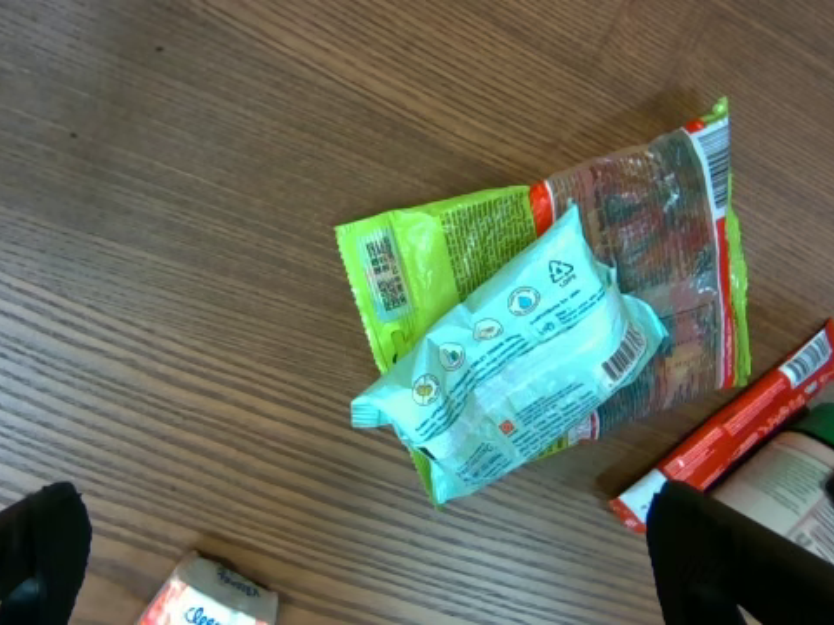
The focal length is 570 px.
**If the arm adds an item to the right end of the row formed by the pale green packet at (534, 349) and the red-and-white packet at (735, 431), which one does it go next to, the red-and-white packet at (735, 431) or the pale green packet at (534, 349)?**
The red-and-white packet.

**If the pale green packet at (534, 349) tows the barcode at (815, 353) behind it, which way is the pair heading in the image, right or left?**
Left.

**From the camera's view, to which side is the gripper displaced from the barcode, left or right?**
Left.

